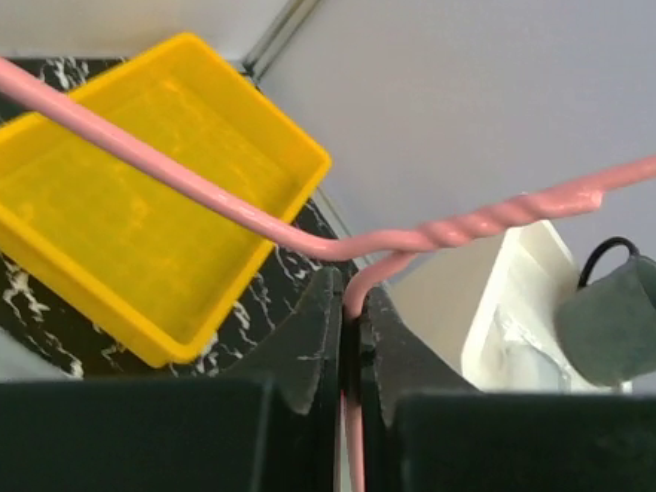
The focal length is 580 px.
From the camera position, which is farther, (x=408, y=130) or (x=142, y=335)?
(x=408, y=130)

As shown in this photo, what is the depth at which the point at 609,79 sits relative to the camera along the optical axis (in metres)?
0.632

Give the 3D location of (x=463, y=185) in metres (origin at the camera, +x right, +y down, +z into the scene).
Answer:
(0.184, -0.083, 0.775)

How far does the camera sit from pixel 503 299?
46.8cm

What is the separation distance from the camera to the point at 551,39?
2.153 feet

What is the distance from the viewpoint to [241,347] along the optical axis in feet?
1.993

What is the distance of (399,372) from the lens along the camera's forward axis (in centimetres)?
8.5

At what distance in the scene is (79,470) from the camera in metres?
0.032

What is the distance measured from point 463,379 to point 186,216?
0.596 metres

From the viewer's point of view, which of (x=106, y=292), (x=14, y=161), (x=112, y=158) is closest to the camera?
(x=106, y=292)

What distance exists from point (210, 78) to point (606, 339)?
55.4cm

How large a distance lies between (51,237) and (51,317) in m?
0.079

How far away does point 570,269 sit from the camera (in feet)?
1.831

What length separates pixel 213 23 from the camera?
779 mm

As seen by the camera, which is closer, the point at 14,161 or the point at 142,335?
the point at 142,335

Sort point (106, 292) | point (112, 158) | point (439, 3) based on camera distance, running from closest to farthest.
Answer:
point (106, 292) → point (112, 158) → point (439, 3)

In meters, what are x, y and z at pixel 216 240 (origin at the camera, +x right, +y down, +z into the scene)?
(-0.124, -0.007, 0.658)

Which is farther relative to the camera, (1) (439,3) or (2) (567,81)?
(1) (439,3)

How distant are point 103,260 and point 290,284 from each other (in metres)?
0.217

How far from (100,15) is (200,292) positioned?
0.333 metres

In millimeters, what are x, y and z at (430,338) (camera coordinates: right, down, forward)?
(18, 16, 103)

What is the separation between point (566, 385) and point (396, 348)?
39.5cm

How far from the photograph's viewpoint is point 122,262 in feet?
1.875
